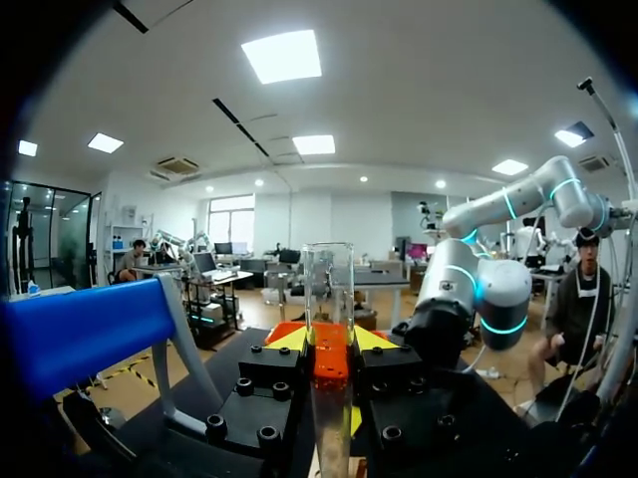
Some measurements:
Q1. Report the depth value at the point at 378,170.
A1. Roughly 3.85 meters

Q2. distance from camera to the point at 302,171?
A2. Roughly 4.02 meters

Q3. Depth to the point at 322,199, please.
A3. Roughly 5.26 meters

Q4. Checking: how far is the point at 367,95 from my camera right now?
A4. Roughly 1.77 meters

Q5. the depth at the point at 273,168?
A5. Roughly 3.76 meters

